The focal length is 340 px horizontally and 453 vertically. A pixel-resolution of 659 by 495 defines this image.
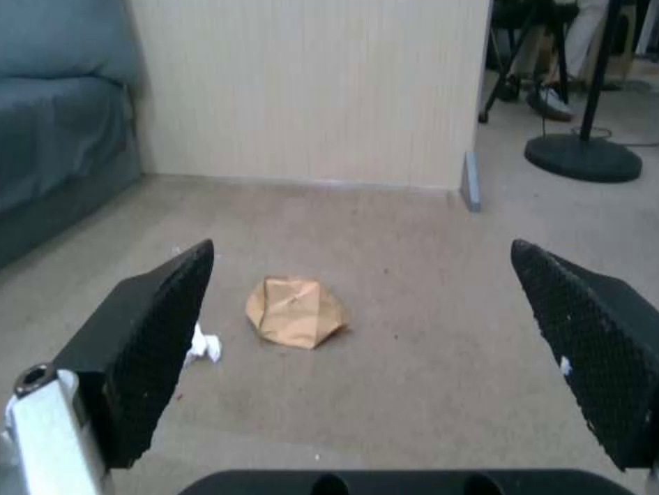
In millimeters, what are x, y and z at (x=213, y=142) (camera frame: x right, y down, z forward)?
(-438, -296, 1292)

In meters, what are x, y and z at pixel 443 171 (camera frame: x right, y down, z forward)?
(0.380, -0.190, 1.142)

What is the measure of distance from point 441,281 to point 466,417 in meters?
0.286

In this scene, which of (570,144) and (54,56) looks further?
(570,144)

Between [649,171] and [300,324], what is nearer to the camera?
[300,324]

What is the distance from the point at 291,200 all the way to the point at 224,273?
368 millimetres

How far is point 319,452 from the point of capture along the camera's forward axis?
0.458m

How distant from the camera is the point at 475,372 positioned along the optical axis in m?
0.547

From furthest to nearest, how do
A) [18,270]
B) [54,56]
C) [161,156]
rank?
[161,156] > [54,56] > [18,270]

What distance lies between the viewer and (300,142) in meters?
1.215

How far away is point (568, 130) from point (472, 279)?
1.354 meters

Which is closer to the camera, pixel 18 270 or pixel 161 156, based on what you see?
pixel 18 270

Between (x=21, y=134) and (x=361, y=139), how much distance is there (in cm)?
95.1

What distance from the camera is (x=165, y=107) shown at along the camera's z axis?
4.188 feet

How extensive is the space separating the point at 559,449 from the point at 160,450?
0.536 m

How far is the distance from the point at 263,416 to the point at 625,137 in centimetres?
190.8

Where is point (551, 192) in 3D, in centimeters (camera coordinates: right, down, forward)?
(72.8, -13.5, 110.9)

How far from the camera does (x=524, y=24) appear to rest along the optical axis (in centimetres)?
177.8

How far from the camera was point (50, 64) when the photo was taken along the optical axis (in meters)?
1.103

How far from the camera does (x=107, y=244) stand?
38.59 inches

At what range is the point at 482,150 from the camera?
4.730ft

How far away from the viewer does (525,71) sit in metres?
2.077

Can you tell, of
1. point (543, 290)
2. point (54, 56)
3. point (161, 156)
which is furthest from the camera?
point (161, 156)
